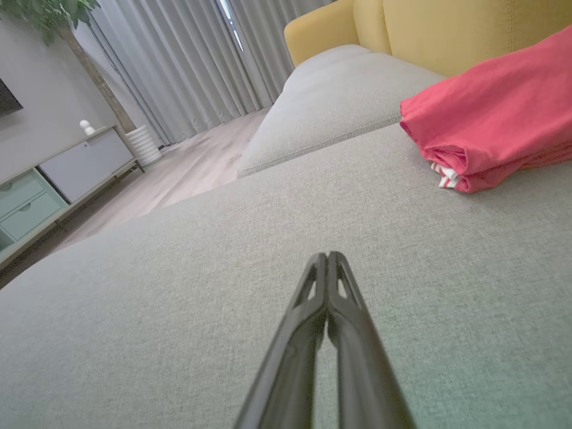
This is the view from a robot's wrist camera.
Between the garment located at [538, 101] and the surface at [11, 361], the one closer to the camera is the garment located at [538, 101].
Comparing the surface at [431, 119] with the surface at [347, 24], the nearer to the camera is the surface at [431, 119].
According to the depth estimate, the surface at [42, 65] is 9.2 feet from the camera.
